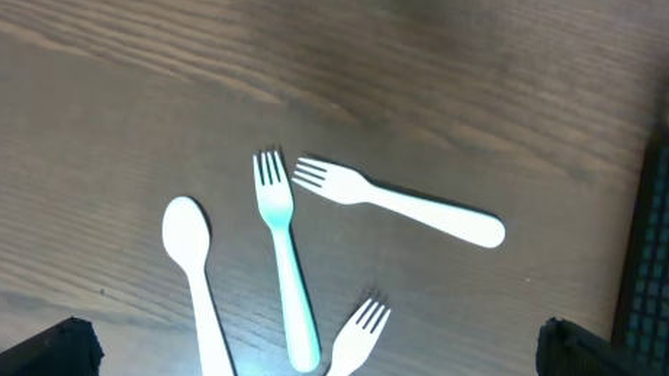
Query: How much distance separates the camera from the surface at 92,286?
(A) 0.556 metres (B) 0.343 metres (C) 0.902 metres (D) 1.462 metres
Result: B
Query: Which object, the surface at 452,38 or the surface at 658,295, has more distance to the camera?
(A) the surface at 658,295 (B) the surface at 452,38
Result: B
Query: Report the depth value at the surface at 540,280.
(A) 0.173 metres (B) 0.355 metres
Result: B
Query: distance from camera to the surface at 425,201?
(A) 0.085 metres (B) 0.042 metres (C) 0.174 metres (D) 0.356 metres
Result: D
Query: Tell me how far into the scene the surface at 588,21 sits, measured from the camera.
(A) 0.376 metres (B) 0.196 metres
Result: A
Query: I'd like the distance from the camera to the surface at 428,370.
(A) 0.345 metres (B) 0.514 metres
Result: A
Query: Let me check the distance from the surface at 588,21 to the surface at 428,370.
(A) 2.393 metres (B) 0.595 metres (C) 0.297 metres (D) 1.194 metres
Result: C
